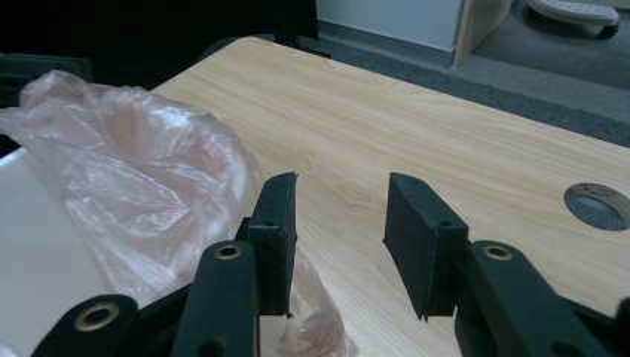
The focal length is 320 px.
Would you say pixel 531,81 or pixel 363,255 is farther from the camera?
Pixel 531,81
What depth would a depth sensor at the camera report for pixel 354,339? Roughly is fine. Don't use digits.
Two hundred twenty-six millimetres
how far away is pixel 31,290 from the camera in this shot
Roughly is fine. Don't use digits.
One hundred seventy-three millimetres
Compute the depth of pixel 618,103 in camera coordinates. Roughly is fine. Don't use digits.
One thousand one hundred forty-eight millimetres
What distance is pixel 590,79 from the camera at? Roughly is fine. Don't use digits.
One thousand two hundred fifty-three millimetres
What's the distance to pixel 462,57 from the camera position? Roughly is fine. Don't use digits.
One thousand four hundred thirty-seven millimetres
From pixel 31,290, how far is pixel 354,339? Roughly is fine. Don't use digits.
One hundred ninety-five millimetres
